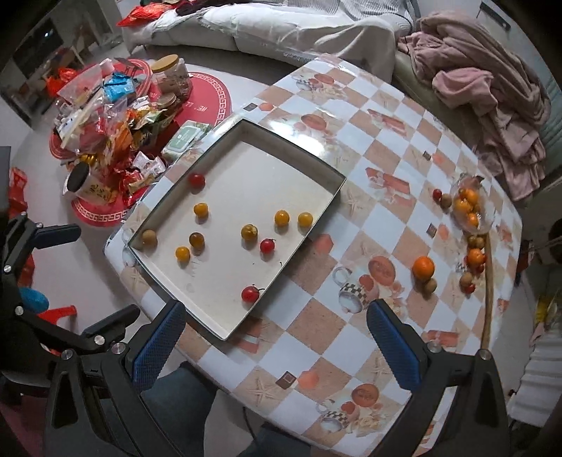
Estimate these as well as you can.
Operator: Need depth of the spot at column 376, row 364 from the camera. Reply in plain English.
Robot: Looking through the camera, the spot at column 376, row 364 is about 26.8cm away.
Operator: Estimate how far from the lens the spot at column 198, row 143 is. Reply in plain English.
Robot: As far as I can tell, the spot at column 198, row 143 is 36.5cm from the camera.
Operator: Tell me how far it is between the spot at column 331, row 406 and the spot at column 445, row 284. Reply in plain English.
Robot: The spot at column 445, row 284 lies at a distance from the spot at column 331, row 406 of about 28.4cm.
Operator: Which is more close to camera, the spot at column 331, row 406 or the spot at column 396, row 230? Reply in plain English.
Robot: Of the two, the spot at column 331, row 406 and the spot at column 396, row 230, the one nearest the camera is the spot at column 331, row 406.
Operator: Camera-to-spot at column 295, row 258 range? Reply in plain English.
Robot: The camera's distance to the spot at column 295, row 258 comes out to 31.2cm.
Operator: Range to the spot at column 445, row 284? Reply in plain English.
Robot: The spot at column 445, row 284 sits 29.5cm from the camera.
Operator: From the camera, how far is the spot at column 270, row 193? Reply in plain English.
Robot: The estimated depth of the spot at column 270, row 193 from the camera is 33.3cm.
